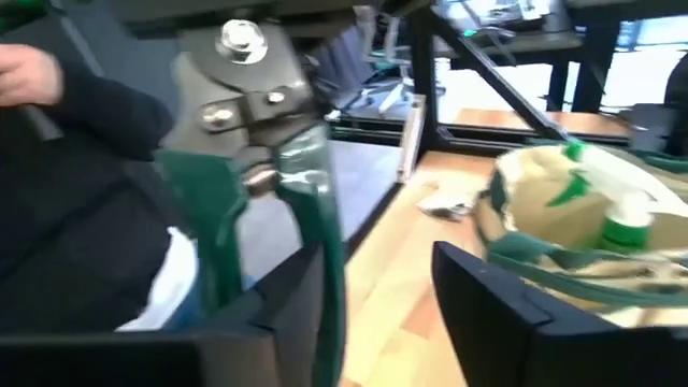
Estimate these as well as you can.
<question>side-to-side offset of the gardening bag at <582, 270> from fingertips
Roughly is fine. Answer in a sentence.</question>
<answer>Measured sideways from the fingers, the position of the gardening bag at <582, 270> is 15 cm to the right.</answer>
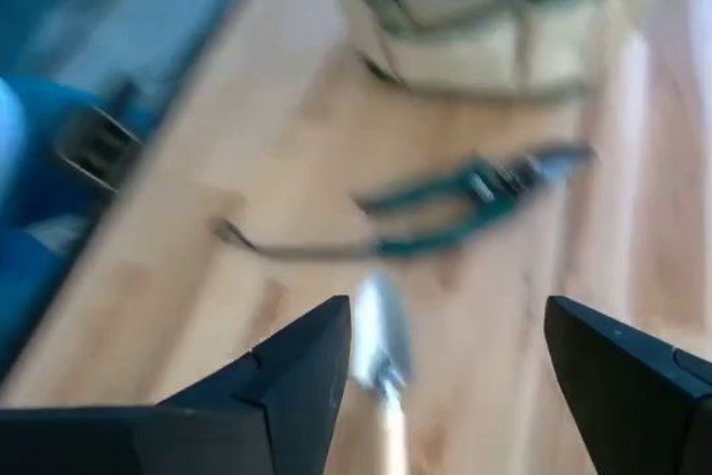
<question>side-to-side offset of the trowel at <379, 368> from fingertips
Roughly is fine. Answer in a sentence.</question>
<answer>Measured sideways from the fingers, the position of the trowel at <379, 368> is 3 cm to the left.</answer>
